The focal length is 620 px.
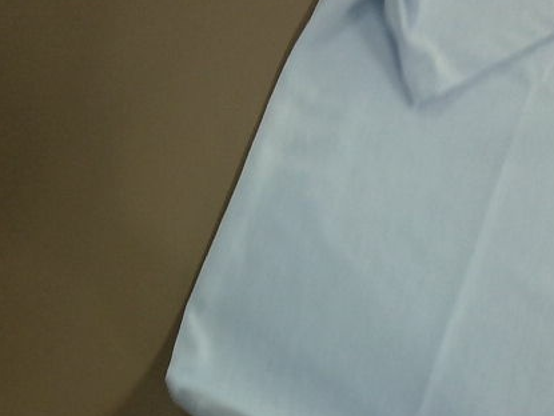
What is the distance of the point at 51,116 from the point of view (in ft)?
0.98

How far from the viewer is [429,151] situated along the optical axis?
1.135 ft

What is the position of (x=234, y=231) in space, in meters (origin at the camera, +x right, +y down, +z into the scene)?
(-0.022, 0.012, 0.315)

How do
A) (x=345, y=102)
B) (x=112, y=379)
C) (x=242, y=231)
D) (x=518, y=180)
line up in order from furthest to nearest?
(x=518, y=180) > (x=345, y=102) > (x=242, y=231) > (x=112, y=379)

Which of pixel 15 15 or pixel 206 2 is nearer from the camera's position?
pixel 15 15

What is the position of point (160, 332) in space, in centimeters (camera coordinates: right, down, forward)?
(-5.7, 6.1, 30.2)

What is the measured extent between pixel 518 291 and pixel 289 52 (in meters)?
0.18

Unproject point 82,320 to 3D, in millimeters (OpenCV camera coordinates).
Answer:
(-93, 54, 294)

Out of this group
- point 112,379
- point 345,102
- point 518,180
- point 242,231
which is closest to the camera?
point 112,379

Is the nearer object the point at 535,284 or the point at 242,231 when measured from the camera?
the point at 242,231

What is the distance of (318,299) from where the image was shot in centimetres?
32.3

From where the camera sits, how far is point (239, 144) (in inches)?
12.57

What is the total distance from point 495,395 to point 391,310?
0.08 m

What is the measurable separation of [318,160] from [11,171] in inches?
5.94

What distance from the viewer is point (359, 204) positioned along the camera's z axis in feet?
1.09

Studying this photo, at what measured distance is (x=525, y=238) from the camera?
35.6 centimetres

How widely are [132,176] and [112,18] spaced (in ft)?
0.25

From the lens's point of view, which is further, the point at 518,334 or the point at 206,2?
the point at 518,334

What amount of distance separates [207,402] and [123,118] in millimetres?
146

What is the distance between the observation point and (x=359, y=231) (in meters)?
0.33

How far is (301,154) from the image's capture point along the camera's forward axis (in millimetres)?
328

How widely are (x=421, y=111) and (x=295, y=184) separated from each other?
0.272 feet

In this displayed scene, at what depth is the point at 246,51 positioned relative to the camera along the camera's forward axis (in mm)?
323
